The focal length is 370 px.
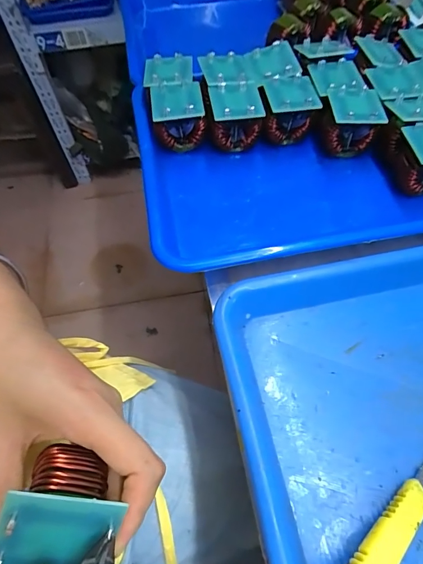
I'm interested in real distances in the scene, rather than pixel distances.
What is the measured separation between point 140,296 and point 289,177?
915mm

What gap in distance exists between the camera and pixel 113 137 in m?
1.456

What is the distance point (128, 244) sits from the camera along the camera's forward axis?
1309mm

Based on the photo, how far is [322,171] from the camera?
36.4cm

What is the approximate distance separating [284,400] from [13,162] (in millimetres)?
1704

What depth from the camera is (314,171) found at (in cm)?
36.3

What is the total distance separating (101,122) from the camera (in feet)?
4.694

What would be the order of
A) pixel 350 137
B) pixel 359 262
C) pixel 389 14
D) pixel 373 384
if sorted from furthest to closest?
1. pixel 389 14
2. pixel 350 137
3. pixel 359 262
4. pixel 373 384

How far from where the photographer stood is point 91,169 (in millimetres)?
1511

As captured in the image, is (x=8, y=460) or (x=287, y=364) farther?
(x=287, y=364)

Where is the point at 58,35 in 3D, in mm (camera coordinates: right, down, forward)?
(-439, -698, 1194)

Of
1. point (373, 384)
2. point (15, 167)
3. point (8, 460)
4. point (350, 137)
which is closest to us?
point (8, 460)

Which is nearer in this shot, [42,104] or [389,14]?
[389,14]

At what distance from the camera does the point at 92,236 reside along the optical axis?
1.404 m

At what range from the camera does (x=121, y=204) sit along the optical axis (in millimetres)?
1414

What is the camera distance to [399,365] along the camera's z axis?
0.242 meters

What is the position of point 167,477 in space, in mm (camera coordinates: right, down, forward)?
(-40, 177, 312)

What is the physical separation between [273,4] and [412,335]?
21.42 inches

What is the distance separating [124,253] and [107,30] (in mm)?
631

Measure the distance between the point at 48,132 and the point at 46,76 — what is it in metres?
0.214

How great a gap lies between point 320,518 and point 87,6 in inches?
54.78

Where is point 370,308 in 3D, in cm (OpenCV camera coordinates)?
(11.8, 2.1, 26.7)

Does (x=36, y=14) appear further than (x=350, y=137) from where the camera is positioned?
Yes
